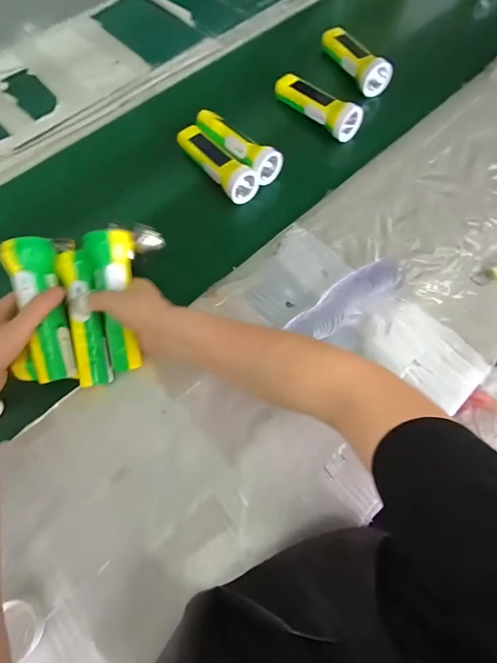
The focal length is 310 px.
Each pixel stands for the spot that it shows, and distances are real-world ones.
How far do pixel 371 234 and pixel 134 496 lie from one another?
1.584 feet

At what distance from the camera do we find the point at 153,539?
34.7 centimetres

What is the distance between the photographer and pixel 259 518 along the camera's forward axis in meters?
0.346

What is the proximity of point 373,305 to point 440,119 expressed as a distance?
40.1cm

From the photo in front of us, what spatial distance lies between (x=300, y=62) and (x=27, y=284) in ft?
2.183

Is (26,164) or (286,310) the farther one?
(26,164)

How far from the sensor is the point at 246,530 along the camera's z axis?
342 millimetres

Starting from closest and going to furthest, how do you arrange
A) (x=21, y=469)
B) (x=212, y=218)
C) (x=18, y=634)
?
(x=18, y=634) → (x=21, y=469) → (x=212, y=218)

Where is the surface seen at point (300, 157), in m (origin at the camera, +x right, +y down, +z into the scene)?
(0.099, -0.328, 0.592)

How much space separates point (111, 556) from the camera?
1.120ft

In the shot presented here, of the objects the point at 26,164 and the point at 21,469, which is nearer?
the point at 21,469

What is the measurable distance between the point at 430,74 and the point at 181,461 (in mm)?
825

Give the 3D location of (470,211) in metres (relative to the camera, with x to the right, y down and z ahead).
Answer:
(0.348, -0.187, 0.493)

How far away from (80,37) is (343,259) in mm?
742

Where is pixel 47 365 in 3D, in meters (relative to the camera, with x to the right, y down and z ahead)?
(-0.222, 0.037, 0.347)

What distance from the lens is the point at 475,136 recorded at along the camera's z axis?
1.792 feet

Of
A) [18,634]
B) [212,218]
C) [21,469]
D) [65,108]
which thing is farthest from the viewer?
[65,108]

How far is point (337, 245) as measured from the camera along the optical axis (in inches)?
18.76

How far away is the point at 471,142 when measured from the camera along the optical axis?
54.2 centimetres

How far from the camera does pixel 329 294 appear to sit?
0.439m

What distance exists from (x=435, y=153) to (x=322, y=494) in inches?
22.35

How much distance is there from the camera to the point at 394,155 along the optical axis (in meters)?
0.536

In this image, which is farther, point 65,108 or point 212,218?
point 65,108
